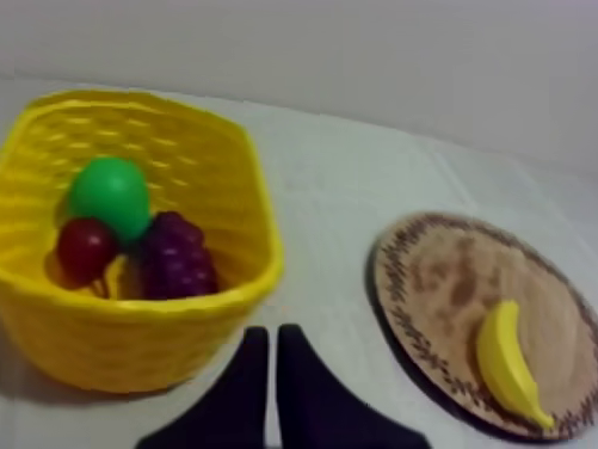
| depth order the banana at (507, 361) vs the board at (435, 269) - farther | board |
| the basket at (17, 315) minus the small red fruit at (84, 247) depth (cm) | -10 |
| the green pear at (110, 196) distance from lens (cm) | 33 |
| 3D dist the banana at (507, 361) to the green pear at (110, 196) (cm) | 34 |
